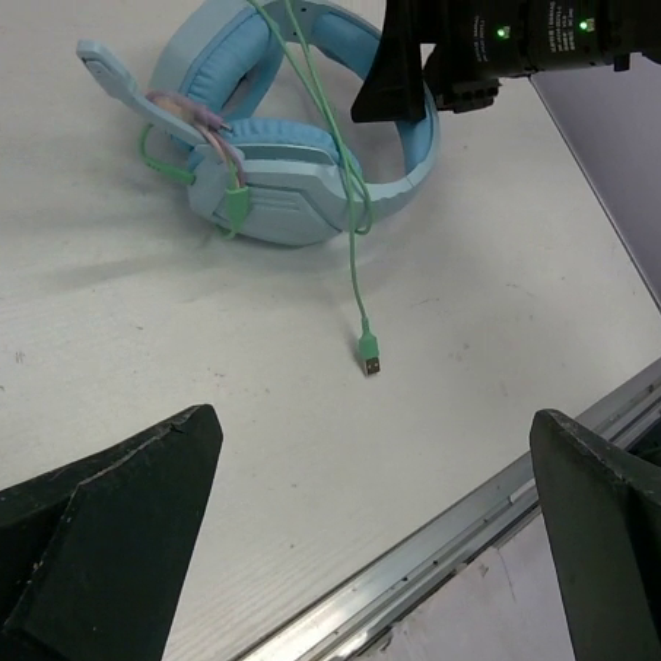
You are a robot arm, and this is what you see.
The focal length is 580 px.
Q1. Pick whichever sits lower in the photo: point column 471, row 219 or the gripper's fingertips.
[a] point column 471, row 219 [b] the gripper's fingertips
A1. [b]

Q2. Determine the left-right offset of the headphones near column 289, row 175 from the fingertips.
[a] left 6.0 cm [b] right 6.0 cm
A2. [a]

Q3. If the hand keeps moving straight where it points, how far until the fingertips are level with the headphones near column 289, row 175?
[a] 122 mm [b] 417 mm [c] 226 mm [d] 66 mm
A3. [c]

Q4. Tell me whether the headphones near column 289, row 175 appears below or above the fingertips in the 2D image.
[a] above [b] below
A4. [a]

